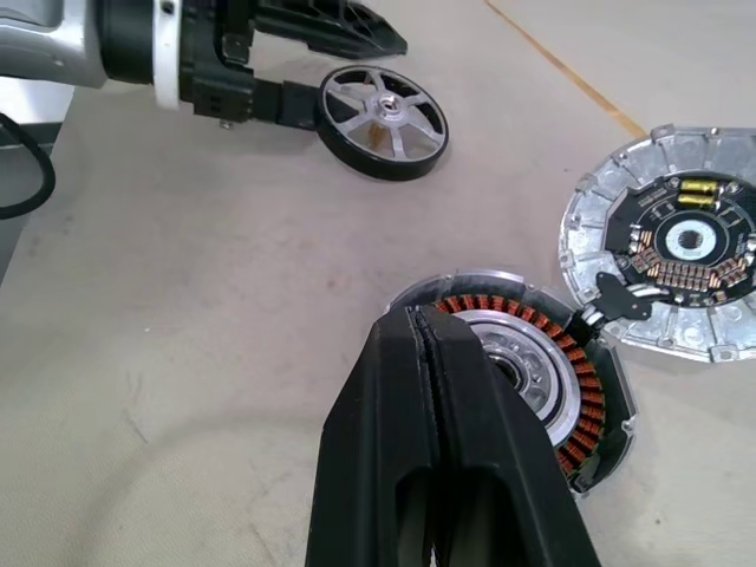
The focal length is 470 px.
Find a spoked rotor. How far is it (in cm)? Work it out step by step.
Position in the image: (385, 122)
Opposite edges: (319, 93), (442, 154)
Size in the image = √((442 - 319)² + (154 - 93)²) = 137 px
True size ≈ 8.2 cm
Depth = focal length · true size / size in the image = 470 · 8.2 / 137 = 28.1 cm
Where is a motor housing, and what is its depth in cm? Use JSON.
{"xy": [556, 372], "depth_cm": 17.0}
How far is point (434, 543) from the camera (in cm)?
6.4
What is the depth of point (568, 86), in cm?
37.1
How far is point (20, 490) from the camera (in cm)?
14.8
